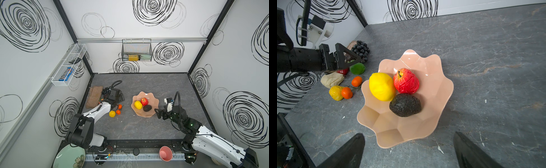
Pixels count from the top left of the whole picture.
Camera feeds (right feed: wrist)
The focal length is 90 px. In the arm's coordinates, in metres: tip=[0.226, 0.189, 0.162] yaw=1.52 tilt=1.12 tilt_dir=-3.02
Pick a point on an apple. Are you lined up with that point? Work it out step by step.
Apple: pixel (406, 81)
Spot straight below the gripper: (429, 147)
Error right in the picture ≈ -0.033 m
Error up in the picture ≈ 0.132 m
Picture right, in the arm's axes = (cos(yaw), sin(yaw)) = (cos(1.52), sin(1.52)) = (0.051, 0.999)
Picture up, in the arm's axes = (-sin(yaw), cos(yaw)) = (-0.999, 0.051)
Move = error right × picture right + error up × picture up = -0.033 × (0.051, 0.999) + 0.132 × (-0.999, 0.051) = (-0.134, -0.026) m
New position = tip + move = (0.226, 0.189) + (-0.134, -0.026) = (0.092, 0.163) m
Distance to move = √((-0.134)² + (-0.026)²) = 0.136 m
Lined up (within 0.02 m)? 0.136 ≥ 0.02, so no
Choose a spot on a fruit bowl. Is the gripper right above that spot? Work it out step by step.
Fruit bowl: pixel (434, 87)
Spot straight below the gripper: (429, 147)
Error right in the picture ≈ 0.034 m
Error up in the picture ≈ 0.125 m
Picture right, in the arm's axes = (cos(yaw), sin(yaw)) = (cos(1.52), sin(1.52)) = (0.051, 0.999)
Picture up, in the arm's axes = (-sin(yaw), cos(yaw)) = (-0.999, 0.051)
Move = error right × picture right + error up × picture up = 0.034 × (0.051, 0.999) + 0.125 × (-0.999, 0.051) = (-0.123, 0.040) m
New position = tip + move = (0.226, 0.189) + (-0.123, 0.040) = (0.103, 0.229) m
Distance to move = √((-0.123)² + 0.040²) = 0.129 m
Lined up (within 0.02 m)? 0.129 ≥ 0.02, so no
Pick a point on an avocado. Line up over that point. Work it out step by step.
Avocado: pixel (405, 105)
Spot straight below the gripper: (429, 147)
Error right in the picture ≈ -0.039 m
Error up in the picture ≈ 0.075 m
Picture right, in the arm's axes = (cos(yaw), sin(yaw)) = (cos(1.52), sin(1.52)) = (0.051, 0.999)
Picture up, in the arm's axes = (-sin(yaw), cos(yaw)) = (-0.999, 0.051)
Move = error right × picture right + error up × picture up = -0.039 × (0.051, 0.999) + 0.075 × (-0.999, 0.051) = (-0.077, -0.035) m
New position = tip + move = (0.226, 0.189) + (-0.077, -0.035) = (0.149, 0.154) m
Distance to move = √((-0.077)² + (-0.035)²) = 0.085 m
Lined up before the move (within 0.02 m)? 0.085 ≥ 0.02, so no
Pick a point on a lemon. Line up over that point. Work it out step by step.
Lemon: pixel (381, 86)
Spot straight below the gripper: (429, 147)
Error right in the picture ≈ -0.099 m
Error up in the picture ≈ 0.126 m
Picture right, in the arm's axes = (cos(yaw), sin(yaw)) = (cos(1.52), sin(1.52)) = (0.051, 0.999)
Picture up, in the arm's axes = (-sin(yaw), cos(yaw)) = (-0.999, 0.051)
Move = error right × picture right + error up × picture up = -0.099 × (0.051, 0.999) + 0.126 × (-0.999, 0.051) = (-0.131, -0.092) m
New position = tip + move = (0.226, 0.189) + (-0.131, -0.092) = (0.095, 0.097) m
Distance to move = √((-0.131)² + (-0.092)²) = 0.160 m
Lined up before the move (within 0.02 m)? 0.160 ≥ 0.02, so no
